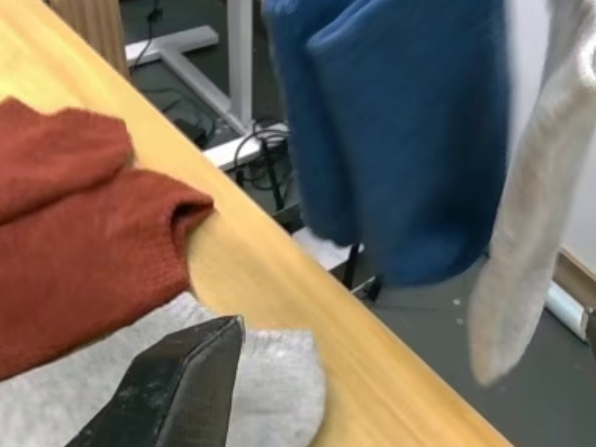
Query: So which is further, the spot at (x=146, y=324) or the spot at (x=75, y=213)?
Result: The spot at (x=75, y=213).
Query: distance camera the spot at (x=249, y=219)
Result: Around 31.6 centimeters.
Query: Tell me the distance between the camera and the spot at (x=399, y=433).
Result: Around 23.6 centimeters.
Query: Tell me how far into the scene the spot at (x=138, y=113) sits, measured from the camera.
Result: Around 37.2 centimeters.
Query: What is the depth value of the spot at (x=57, y=35)?
Result: Around 42.4 centimeters.
Query: how far away is the spot at (x=476, y=60) from the camera in this shot
Result: Around 19.4 centimeters.
